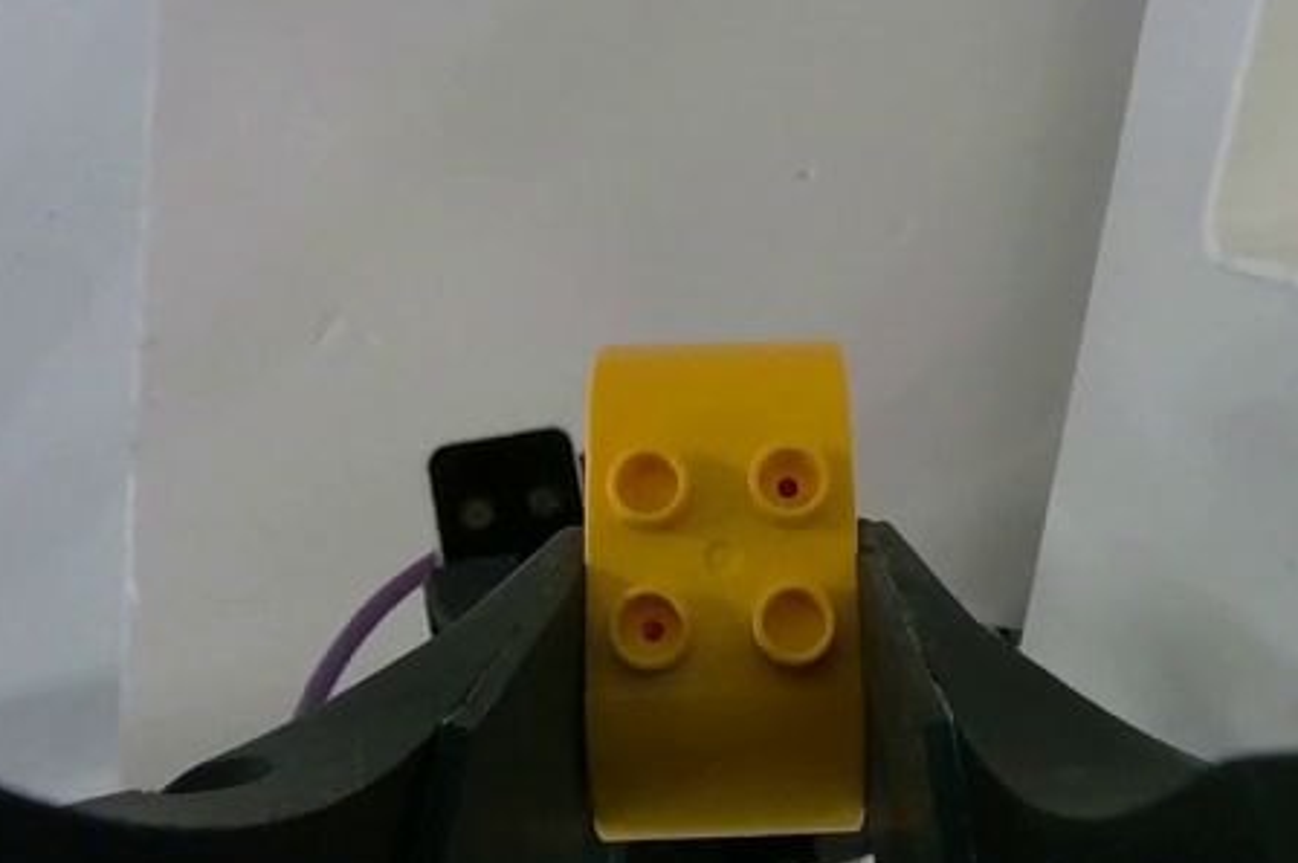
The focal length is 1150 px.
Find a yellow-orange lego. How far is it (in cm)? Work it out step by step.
Position in the image: (725, 664)
Opposite edges: (724, 348), (724, 832)
Apparent size = 832 − 348 = 484 px
Actual size ≈ 5.6 cm
Distance from the camera = focal length × actual size / apparent size = 1150 × 5.6 / 484 = 13.3 cm
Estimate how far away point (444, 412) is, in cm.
71.1
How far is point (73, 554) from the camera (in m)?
0.743
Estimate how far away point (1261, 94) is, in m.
0.287
